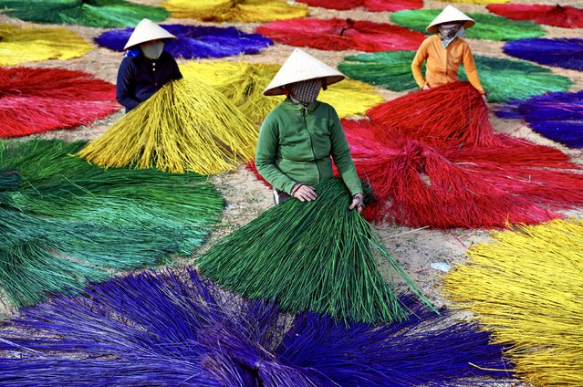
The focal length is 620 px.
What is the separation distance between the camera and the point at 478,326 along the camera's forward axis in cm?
235

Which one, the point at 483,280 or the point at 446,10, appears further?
the point at 446,10

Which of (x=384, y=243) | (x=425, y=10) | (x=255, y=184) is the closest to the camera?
(x=384, y=243)

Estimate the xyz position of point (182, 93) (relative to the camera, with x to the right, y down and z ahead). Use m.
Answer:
(-0.72, -0.65, 4.08)

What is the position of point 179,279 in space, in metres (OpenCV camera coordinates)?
(-0.47, 0.36, 2.60)

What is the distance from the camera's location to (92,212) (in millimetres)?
3199

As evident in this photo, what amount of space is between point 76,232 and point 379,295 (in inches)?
59.7

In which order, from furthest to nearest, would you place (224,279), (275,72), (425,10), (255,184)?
(425,10) → (275,72) → (255,184) → (224,279)

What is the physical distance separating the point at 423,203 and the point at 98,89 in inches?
125

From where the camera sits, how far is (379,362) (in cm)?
210

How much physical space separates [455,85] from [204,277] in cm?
267

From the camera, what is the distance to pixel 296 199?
106 inches

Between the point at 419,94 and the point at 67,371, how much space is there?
3358 mm

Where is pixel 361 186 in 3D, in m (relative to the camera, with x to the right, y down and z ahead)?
(0.33, -0.03, 2.90)

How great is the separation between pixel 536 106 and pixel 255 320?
3.71m

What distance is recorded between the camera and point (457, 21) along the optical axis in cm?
450

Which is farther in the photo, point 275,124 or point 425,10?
point 425,10

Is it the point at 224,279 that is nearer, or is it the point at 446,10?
the point at 224,279

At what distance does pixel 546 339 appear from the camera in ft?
7.25

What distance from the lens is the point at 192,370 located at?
2.03 meters

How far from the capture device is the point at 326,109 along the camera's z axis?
279 centimetres

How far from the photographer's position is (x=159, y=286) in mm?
2543

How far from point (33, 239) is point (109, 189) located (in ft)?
1.99
